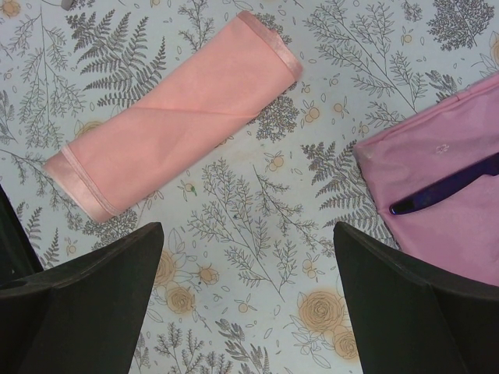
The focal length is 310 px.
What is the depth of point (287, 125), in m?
0.306
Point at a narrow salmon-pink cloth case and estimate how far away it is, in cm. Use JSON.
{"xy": [117, 164], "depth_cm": 28.9}
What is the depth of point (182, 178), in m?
0.312
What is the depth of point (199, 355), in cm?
30.6
